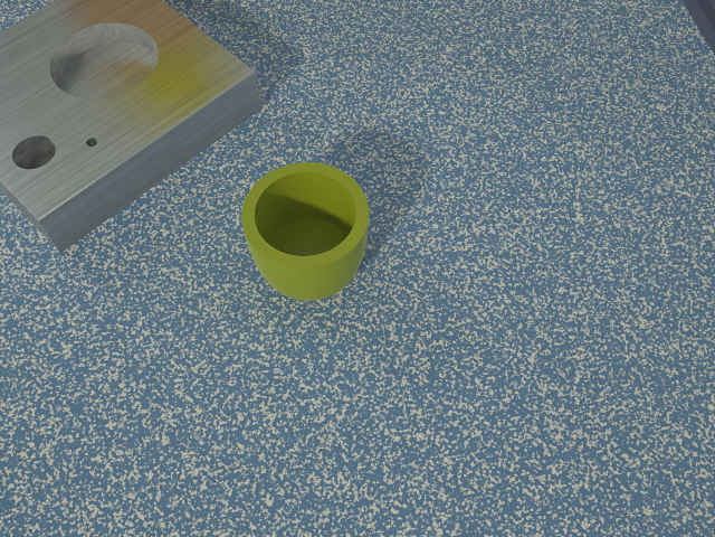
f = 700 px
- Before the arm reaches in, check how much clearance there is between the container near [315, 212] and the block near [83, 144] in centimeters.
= 4.7
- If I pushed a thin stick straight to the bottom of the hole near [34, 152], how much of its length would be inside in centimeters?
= 1.1
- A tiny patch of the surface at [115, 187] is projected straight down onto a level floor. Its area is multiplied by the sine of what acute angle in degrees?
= 0
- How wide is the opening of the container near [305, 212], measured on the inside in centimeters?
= 3.5
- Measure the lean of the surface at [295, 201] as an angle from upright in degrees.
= 6
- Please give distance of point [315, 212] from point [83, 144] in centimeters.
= 9.0
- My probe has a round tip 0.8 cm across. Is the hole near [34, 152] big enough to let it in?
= Yes
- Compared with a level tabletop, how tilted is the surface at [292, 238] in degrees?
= 0
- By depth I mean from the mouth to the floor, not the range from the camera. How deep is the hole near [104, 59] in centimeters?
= 1.0
